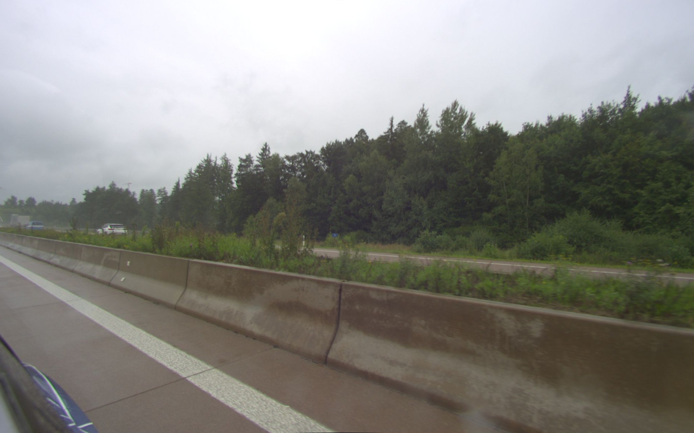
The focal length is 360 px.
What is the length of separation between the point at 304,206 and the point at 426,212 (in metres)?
26.6

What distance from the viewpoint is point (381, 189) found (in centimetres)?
5592

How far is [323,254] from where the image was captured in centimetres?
684

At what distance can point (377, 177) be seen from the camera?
5630cm

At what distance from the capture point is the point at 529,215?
37482 millimetres

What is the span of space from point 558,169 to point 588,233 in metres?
15.9

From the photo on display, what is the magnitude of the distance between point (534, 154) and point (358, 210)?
90.4 feet

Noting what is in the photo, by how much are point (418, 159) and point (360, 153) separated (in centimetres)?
1969

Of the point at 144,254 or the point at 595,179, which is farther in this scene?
the point at 595,179

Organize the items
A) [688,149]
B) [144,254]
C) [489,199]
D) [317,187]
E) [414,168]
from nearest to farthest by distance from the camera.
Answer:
[144,254] < [688,149] < [489,199] < [414,168] < [317,187]

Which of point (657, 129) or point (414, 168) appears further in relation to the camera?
point (414, 168)

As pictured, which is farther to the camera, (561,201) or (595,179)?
(561,201)

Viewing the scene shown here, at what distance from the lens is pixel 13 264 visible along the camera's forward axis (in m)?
13.1

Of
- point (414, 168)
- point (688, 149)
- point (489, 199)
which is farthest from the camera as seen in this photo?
point (414, 168)

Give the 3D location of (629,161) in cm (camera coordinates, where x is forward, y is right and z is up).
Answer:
(3431, 2742, 495)

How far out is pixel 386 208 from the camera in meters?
50.3

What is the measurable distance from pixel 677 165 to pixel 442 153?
23.5 meters

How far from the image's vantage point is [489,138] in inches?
1771

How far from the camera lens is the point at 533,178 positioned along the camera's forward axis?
36.6 metres

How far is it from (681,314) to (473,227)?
4164 cm

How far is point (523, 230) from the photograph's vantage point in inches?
1485

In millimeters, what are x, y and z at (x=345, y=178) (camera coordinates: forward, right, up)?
(63021, 569, 6207)

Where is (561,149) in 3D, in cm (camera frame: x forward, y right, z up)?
(3906, 2383, 688)
